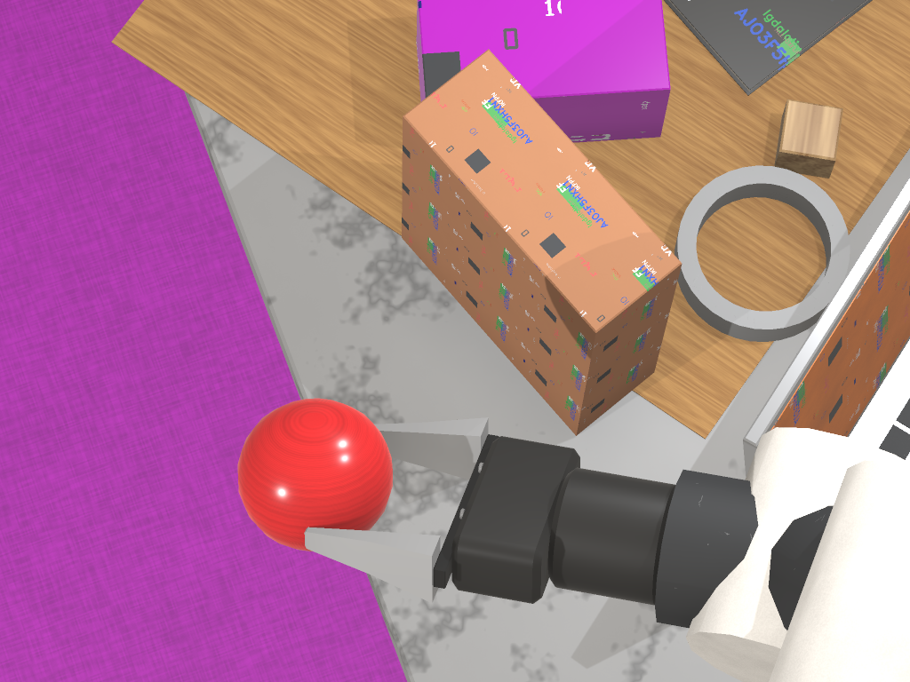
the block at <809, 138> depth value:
6 ft
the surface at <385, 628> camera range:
8 ft
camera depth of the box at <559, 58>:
6 ft
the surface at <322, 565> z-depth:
8 ft
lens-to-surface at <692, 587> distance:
5 ft
